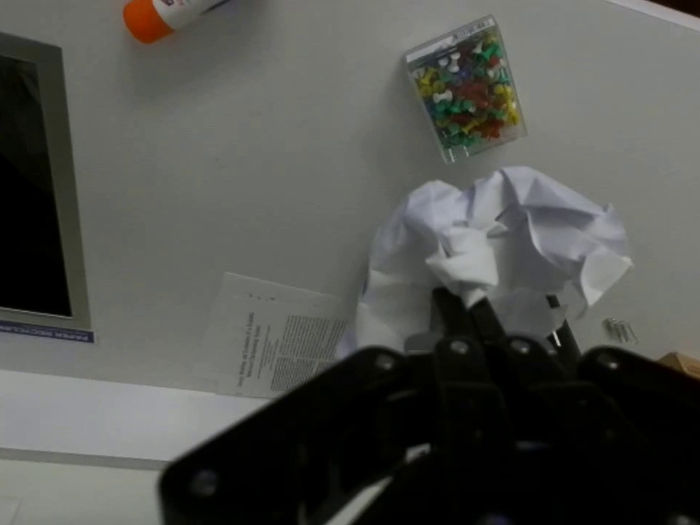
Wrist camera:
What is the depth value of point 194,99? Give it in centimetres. 41.4
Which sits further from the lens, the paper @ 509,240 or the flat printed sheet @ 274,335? flat printed sheet
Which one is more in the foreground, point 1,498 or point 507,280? point 507,280
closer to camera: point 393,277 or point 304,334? point 393,277
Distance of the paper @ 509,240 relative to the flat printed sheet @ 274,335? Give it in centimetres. 49.7
